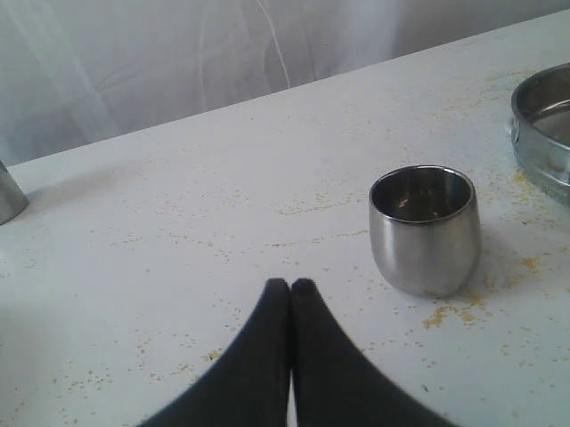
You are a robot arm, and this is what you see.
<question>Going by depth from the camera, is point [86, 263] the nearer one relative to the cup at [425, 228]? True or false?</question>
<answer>false</answer>
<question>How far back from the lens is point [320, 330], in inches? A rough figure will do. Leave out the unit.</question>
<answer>3</answer>
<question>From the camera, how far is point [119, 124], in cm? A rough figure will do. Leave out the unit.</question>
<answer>81</answer>
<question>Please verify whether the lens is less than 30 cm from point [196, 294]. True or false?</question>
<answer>false</answer>
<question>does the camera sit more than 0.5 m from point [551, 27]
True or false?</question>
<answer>true</answer>
